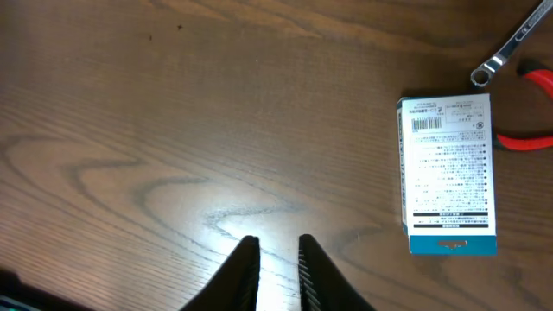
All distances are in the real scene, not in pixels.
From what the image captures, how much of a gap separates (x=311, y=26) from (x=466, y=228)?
0.821ft

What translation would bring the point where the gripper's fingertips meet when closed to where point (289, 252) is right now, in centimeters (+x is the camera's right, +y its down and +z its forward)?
(1.7, 7.3, 21.2)

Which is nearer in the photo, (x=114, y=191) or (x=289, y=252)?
(x=289, y=252)

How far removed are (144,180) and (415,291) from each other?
323mm

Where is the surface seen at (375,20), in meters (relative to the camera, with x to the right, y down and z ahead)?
(0.105, -0.138, 0.287)

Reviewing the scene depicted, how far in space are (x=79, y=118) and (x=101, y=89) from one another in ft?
0.155

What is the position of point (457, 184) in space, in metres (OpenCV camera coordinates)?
(0.170, 0.028, 0.257)

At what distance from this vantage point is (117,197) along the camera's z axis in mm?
340

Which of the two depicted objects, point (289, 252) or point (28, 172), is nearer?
point (289, 252)

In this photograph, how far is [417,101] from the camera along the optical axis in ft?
0.860

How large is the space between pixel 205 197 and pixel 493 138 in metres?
0.302

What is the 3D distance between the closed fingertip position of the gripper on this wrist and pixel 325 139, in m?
0.217

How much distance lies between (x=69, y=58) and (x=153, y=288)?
30.2 cm

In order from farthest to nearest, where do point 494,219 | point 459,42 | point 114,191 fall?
point 114,191, point 459,42, point 494,219

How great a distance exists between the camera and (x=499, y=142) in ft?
0.861

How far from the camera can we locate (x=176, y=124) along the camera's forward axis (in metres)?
0.325

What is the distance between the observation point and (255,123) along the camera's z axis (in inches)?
12.21

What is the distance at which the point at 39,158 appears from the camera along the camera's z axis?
358mm

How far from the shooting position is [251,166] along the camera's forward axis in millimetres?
312

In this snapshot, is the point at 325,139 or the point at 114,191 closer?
the point at 325,139

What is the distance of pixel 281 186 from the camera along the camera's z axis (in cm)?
30.7

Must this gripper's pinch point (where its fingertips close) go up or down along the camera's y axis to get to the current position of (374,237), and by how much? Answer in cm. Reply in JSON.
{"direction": "down", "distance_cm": 5.2}

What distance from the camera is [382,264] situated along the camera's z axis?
29.1 centimetres

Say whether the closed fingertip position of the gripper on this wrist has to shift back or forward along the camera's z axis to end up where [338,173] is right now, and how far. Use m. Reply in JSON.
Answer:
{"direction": "forward", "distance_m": 0.202}

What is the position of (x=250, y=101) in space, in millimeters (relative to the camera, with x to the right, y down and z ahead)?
(-26, -58, 311)

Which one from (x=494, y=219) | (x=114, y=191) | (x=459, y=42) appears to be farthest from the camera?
(x=114, y=191)

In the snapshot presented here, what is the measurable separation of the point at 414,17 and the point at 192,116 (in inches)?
10.12
